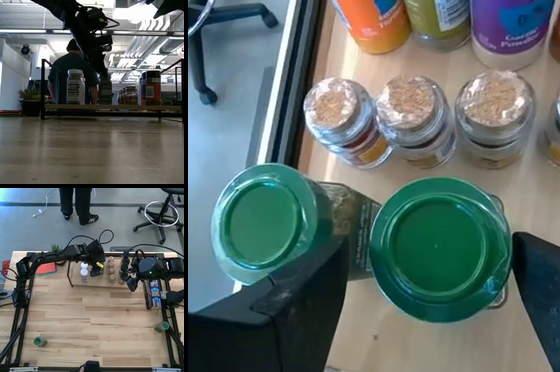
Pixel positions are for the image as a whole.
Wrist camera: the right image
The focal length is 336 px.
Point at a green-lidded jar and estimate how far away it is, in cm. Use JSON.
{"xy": [437, 248], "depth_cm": 10.0}
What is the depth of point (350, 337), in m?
0.207
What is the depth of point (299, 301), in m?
0.064
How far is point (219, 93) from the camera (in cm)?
136.4
